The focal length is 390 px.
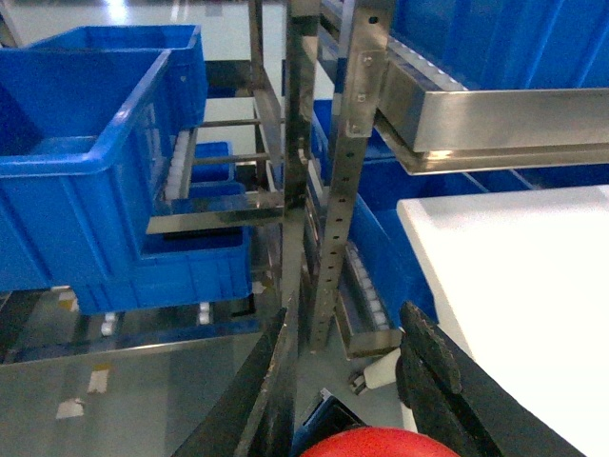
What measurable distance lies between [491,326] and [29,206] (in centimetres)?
49.8

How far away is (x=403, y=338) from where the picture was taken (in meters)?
0.099

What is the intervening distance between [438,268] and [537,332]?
12.6 cm

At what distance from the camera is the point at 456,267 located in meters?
0.482

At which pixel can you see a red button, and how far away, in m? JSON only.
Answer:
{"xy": [377, 444], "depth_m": 0.062}

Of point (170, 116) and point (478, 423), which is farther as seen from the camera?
point (170, 116)

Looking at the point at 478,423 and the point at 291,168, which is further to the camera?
the point at 291,168

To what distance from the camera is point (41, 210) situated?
1.271 ft

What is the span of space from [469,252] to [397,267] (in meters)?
0.175

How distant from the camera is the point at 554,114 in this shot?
0.452 m

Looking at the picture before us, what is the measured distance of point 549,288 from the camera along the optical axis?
471 mm

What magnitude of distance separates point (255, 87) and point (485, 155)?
2.650 feet

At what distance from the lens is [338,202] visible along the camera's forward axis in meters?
0.710

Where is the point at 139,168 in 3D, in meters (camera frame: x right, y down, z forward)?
(-0.230, -0.092, 0.507)

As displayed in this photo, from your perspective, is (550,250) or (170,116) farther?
(170,116)

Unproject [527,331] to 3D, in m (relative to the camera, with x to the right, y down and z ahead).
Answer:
(0.236, 0.103, 0.427)

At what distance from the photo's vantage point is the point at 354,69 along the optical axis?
51.4 centimetres

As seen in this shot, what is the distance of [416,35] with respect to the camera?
0.625 m
